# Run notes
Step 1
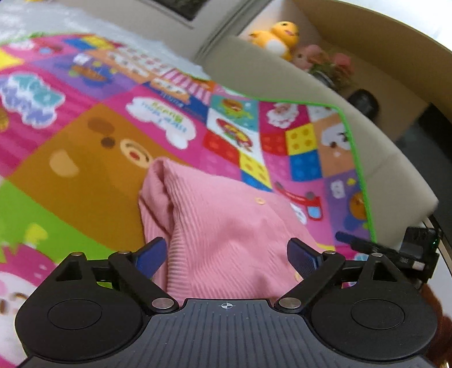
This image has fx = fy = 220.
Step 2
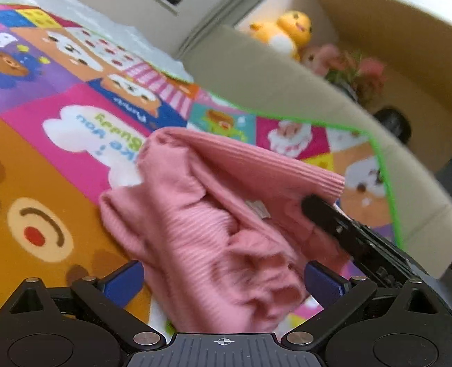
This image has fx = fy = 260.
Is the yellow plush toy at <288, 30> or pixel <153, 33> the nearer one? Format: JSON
{"answer": "yellow plush toy at <288, 30>"}
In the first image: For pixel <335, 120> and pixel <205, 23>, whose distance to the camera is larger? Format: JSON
{"answer": "pixel <205, 23>"}
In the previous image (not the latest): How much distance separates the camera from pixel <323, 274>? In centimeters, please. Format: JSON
{"answer_cm": 7.4}
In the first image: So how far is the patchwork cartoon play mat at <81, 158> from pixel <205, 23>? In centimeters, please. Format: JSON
{"answer_cm": 218.7}
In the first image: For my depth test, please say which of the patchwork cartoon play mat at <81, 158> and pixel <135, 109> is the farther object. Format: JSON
{"answer": "pixel <135, 109>"}
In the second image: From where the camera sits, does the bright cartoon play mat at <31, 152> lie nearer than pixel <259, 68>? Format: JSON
{"answer": true}
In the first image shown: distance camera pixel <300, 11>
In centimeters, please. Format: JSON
{"answer_cm": 113.8}
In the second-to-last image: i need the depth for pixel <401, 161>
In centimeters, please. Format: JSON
{"answer_cm": 42.8}
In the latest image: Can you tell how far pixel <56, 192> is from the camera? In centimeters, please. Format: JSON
{"answer_cm": 16.4}
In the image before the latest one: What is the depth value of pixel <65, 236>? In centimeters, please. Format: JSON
{"answer_cm": 12.7}
